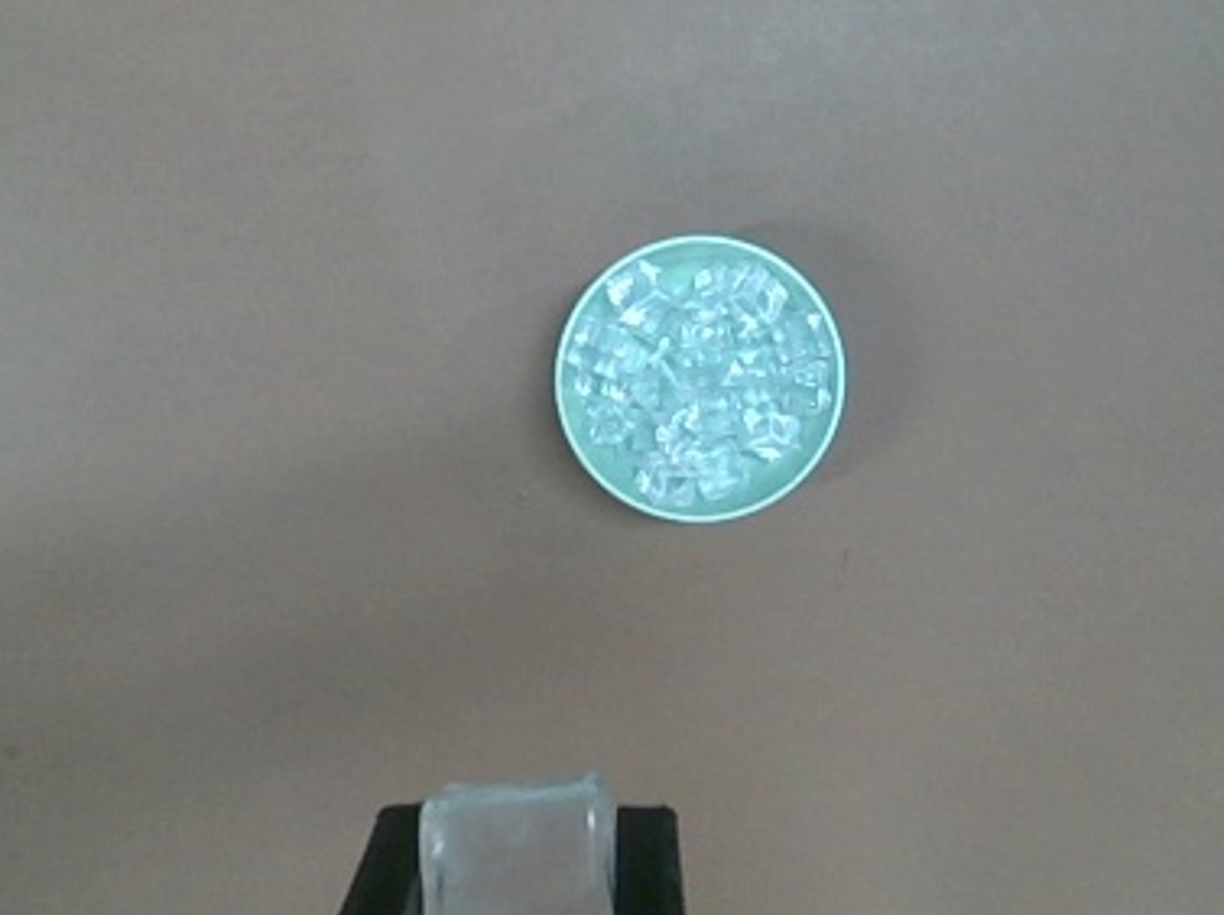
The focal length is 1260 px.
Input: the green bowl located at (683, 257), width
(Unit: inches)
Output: roughly 5.3 in
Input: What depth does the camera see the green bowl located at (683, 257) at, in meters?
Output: 0.591 m.
